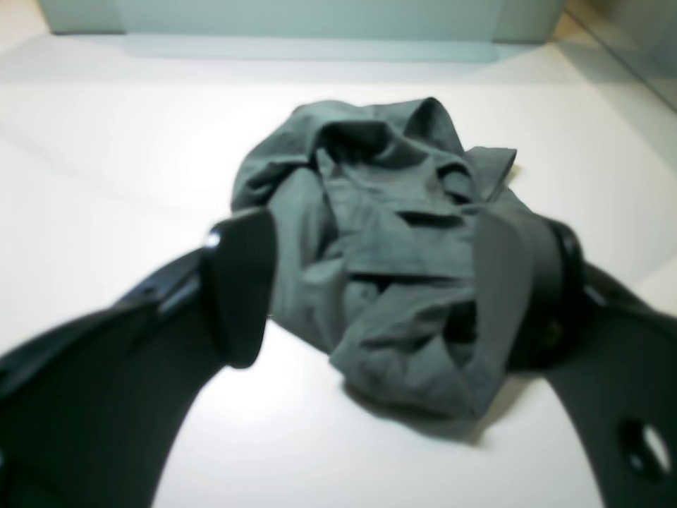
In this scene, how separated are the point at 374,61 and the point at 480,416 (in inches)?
18.78

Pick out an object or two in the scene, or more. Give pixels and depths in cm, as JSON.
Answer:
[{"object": "pale grey-green box", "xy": [316, 21], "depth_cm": 56.3}, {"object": "bunched t-shirt", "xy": [386, 233], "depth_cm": 28.7}]

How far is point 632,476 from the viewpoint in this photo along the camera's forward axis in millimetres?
60

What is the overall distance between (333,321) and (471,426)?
0.120 meters

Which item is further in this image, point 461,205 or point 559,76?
point 559,76

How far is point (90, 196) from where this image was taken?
14.84 inches

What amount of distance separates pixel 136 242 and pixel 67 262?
0.052m

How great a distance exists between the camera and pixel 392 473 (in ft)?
0.781

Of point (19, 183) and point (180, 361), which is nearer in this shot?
point (180, 361)

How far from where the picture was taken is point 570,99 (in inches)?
19.12

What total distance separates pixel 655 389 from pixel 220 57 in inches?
23.48

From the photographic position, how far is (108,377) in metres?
0.064

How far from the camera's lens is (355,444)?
9.75 inches

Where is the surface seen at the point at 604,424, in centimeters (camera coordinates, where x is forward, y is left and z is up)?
(6.7, -5.1, -3.3)

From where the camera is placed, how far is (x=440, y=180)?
32.0 cm

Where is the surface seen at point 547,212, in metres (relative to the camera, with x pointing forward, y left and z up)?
(0.367, -0.212, 0.042)

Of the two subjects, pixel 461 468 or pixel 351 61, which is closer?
pixel 461 468

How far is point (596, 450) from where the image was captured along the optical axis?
0.228 ft
